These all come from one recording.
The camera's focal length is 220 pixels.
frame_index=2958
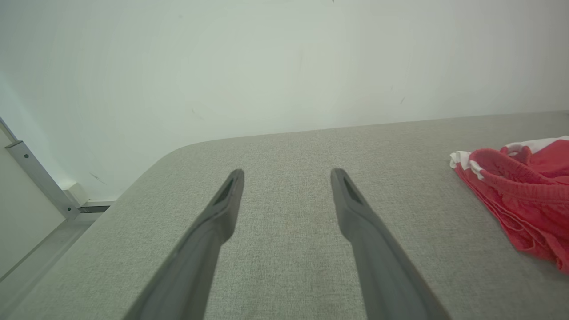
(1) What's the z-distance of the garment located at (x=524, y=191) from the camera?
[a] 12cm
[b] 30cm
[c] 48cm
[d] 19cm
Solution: d
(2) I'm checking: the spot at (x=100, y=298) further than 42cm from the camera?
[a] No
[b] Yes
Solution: a
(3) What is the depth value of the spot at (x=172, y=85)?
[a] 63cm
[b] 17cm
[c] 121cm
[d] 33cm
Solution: a
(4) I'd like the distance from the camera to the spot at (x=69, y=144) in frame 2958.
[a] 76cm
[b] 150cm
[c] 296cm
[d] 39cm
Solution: a
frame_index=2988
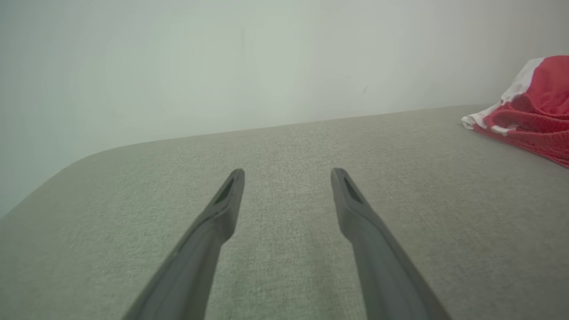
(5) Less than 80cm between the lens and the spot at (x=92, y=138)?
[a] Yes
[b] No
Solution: a
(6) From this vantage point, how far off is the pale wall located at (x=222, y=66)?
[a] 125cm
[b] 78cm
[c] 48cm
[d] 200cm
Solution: c
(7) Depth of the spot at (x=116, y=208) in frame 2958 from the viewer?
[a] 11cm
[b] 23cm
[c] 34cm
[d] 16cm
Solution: c
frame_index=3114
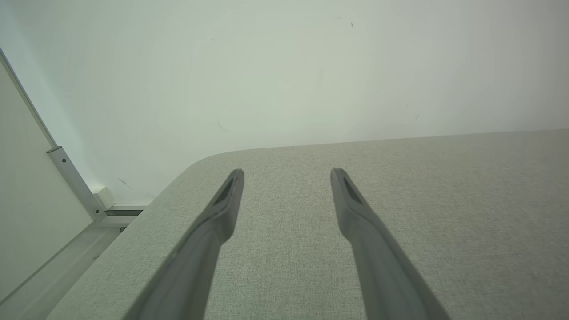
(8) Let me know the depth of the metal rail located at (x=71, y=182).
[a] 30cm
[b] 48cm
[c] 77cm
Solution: c
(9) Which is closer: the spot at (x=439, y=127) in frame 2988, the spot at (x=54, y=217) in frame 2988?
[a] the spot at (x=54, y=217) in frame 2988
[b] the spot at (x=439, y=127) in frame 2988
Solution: a
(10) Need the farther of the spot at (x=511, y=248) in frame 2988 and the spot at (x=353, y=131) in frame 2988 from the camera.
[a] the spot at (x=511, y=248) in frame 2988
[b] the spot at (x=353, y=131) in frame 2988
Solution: b
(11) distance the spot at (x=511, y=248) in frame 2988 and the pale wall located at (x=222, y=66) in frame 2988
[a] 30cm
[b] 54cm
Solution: b
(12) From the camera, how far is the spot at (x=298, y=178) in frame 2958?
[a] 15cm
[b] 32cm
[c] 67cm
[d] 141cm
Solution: b
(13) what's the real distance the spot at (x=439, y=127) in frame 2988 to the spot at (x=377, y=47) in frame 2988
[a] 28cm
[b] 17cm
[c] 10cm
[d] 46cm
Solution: a
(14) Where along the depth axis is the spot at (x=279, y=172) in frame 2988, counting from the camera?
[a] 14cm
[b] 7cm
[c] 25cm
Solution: c
